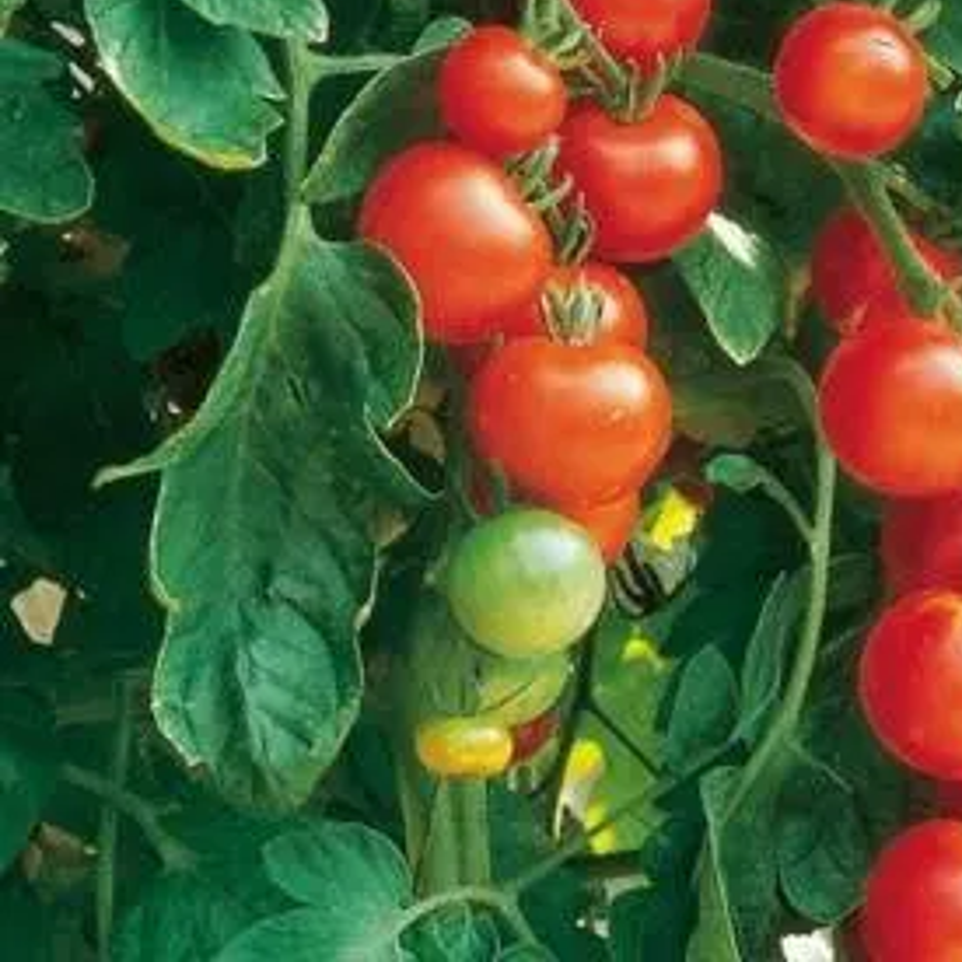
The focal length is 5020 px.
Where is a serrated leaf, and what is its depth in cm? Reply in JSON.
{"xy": [183, 68], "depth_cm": 75.8}
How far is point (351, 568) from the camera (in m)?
0.78
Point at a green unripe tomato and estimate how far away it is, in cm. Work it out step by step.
Position in the image: (526, 582)
Opposite edges: (439, 585), (603, 578)
Size in pixels = √((603 - 439)² + (585 - 578)²) = 164 px
Physical size ≈ 2.5 cm
Depth = focal length · physical size / size in pixels = 5020 · 2.5 / 164 = 76.5 cm
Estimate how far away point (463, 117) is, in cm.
77.4
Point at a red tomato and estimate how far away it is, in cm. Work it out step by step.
Position in the image: (571, 421)
Opposite edges: (470, 404), (669, 435)
Size in pixels = √((669 - 470)² + (435 - 404)²) = 201 px
Physical size ≈ 3.1 cm
Depth = focal length · physical size / size in pixels = 5020 · 3.1 / 201 = 77.4 cm
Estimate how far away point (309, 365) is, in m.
0.78
